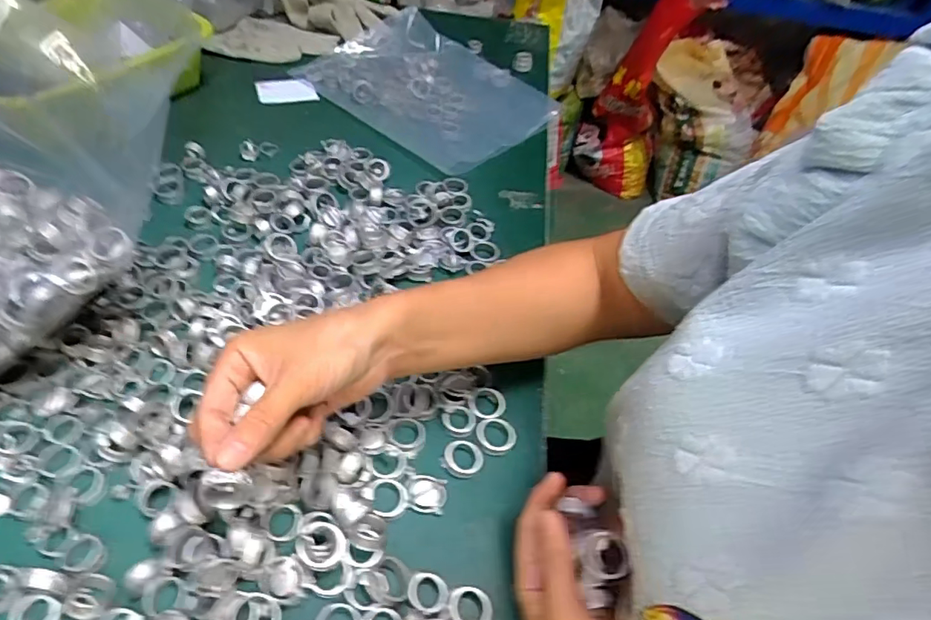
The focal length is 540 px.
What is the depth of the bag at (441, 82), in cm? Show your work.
Endpoints: (292, 73), (557, 111)
Actual span ≈ 35.2 cm
Span in the image = √((557 − 292)² + (111 − 73)²) = 268 px
Distance from the camera = focal length × actual span / span in the image = 540 × 35.2 / 268 = 70.9 cm
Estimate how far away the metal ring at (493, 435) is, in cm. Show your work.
Endpoints: (475, 435), (516, 435)
Actual span ≈ 3.1 cm
Span in the image = 516 − 475 = 41 px
Distance from the camera = focal length × actual span / span in the image = 540 × 3.1 / 41 = 40.8 cm
